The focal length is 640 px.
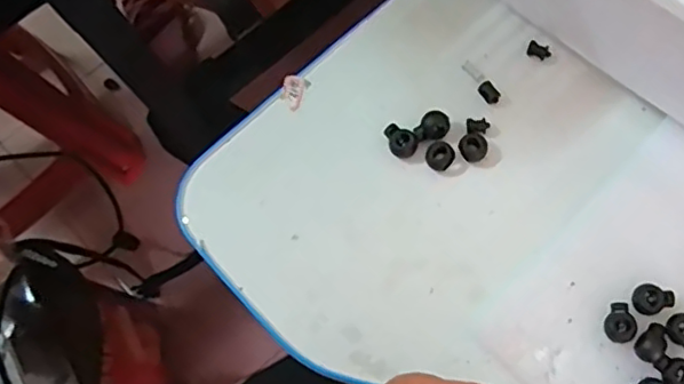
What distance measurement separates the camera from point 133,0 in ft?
4.084

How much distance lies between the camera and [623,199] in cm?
36.8

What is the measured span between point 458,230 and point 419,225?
0.079 ft

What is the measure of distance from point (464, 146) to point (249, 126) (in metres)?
0.139

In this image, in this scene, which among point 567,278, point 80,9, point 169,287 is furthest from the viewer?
point 169,287

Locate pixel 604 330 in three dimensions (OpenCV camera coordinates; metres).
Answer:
(0.149, 0.078, 0.338)

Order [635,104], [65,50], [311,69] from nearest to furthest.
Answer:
1. [635,104]
2. [311,69]
3. [65,50]

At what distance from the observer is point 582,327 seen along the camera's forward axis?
0.343 metres

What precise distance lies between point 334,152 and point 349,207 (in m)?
0.037

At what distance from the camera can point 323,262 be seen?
395 millimetres

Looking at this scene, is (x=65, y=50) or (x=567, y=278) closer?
(x=567, y=278)

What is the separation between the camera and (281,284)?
0.392 metres

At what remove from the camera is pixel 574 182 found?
14.99 inches

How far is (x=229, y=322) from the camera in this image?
0.996 m

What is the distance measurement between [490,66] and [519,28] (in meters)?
0.037

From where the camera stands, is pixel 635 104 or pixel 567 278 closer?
pixel 567 278

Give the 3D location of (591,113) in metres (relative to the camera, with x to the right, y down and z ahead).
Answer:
(0.161, -0.050, 0.397)

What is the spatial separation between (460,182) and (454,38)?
98 millimetres

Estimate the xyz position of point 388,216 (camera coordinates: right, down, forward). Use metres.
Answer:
(0.031, 0.016, 0.396)

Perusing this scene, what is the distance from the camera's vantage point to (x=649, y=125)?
385mm

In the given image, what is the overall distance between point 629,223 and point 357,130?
0.176 m

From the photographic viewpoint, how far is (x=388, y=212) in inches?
15.64
